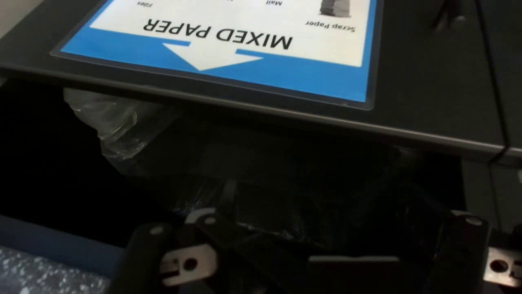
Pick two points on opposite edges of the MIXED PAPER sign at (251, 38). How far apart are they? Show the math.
Real size ≈ 28.3 cm
Endpoints: (88, 20), (373, 52)
Size in the image = sqrt((373 - 88)^2 + (52 - 20)^2) = 287 px
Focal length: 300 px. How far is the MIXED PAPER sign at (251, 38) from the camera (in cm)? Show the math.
Distance = focal length * real size / size in the image = 300 * 28.3 / 287 = 29.6 cm
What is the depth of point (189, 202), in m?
0.60
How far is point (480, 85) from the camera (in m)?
0.24
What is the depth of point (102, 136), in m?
0.40
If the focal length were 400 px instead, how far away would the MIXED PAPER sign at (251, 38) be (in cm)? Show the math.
Distance = focal length * real size / size in the image = 400 * 28.3 / 287 = 39.4 cm
